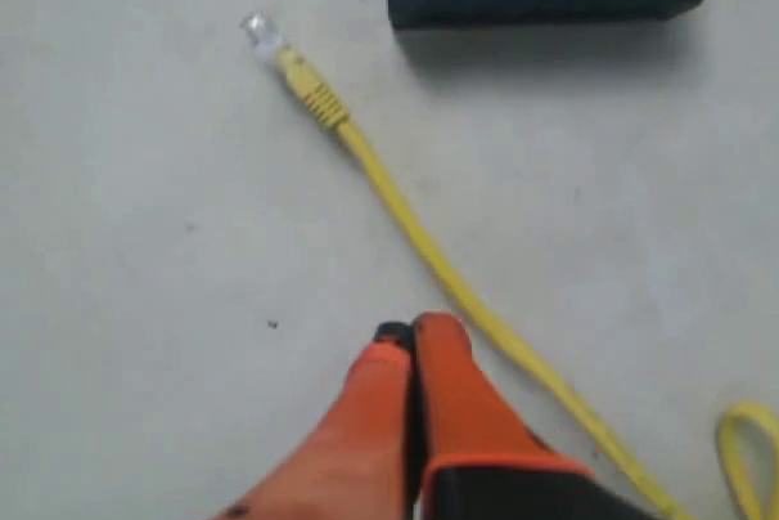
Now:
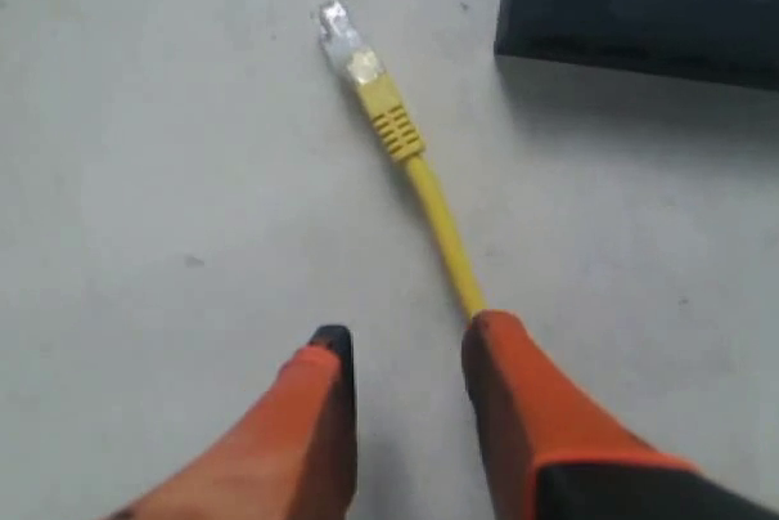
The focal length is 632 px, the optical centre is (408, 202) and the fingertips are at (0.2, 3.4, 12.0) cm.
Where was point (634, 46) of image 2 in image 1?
[491, 13]
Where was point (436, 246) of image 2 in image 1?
[375, 190]
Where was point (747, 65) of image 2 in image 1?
[581, 13]
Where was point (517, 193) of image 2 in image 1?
[434, 137]
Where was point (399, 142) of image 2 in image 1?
[327, 113]
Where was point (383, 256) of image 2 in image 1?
[335, 202]
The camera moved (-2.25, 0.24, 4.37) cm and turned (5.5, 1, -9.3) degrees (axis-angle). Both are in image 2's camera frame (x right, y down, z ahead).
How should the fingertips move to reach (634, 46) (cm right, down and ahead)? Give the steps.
Match in image 1: (491, 13)
Lens distortion: small
With the camera's turn undone = (491, 13) rotated by (-5.5, -1, 9.3) degrees = (502, 92)
Shift in x = 502 - 634 = -132 px
Pixels from centre = 502 - 408 = 94 px
Depth = (focal length · move right - pixels from centre · move ahead) / shift = (632 · (-2.25) - 94 · 4.37) / (-132) = (-1422 - 410.78) / (-132) = -1832.78 / (-132) = 13.9 cm
Right of the camera = (x - centre x) · depth / focal length = (634 - 408) · 13.9 / 632 = 5.0 cm
Down from the camera = (y - centre y) · depth / focal length = (46 - 202) · 13.9 / 632 = -3.4 cm
Offset = (right, down, depth) - fingertips = (5.0, -3.4, 13.9) - (0.2, 3.4, 12.0) = (4.8, -6.8, 1.9) cm
Between the fingers? no
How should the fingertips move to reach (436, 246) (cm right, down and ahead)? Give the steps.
Match in image 1: (375, 190)
Lens distortion: small
With the camera's turn undone = (375, 190) rotated by (-5.5, -1, 9.3) degrees = (361, 244)
Shift in x = 361 - 436 = -75 px
Pixels from centre = 361 - 408 = -47 px
Depth = (focal length · move right - pixels from centre · move ahead) / shift = (632 · (-2.25) - (-47) · 4.37) / (-75) = (-1422 - (-205.39)) / (-75) = -1216.61 / (-75) = 16.2 cm
Right of the camera = (x - centre x) · depth / focal length = (436 - 408) · 16.2 / 632 = 0.7 cm
Down from the camera = (y - centre y) · depth / focal length = (246 - 202) · 16.2 / 632 = 1.1 cm
Offset = (right, down, depth) - fingertips = (0.7, 1.1, 16.2) - (0.2, 3.4, 12.0) = (0.5, -2.3, 4.2) cm
Between the fingers? no
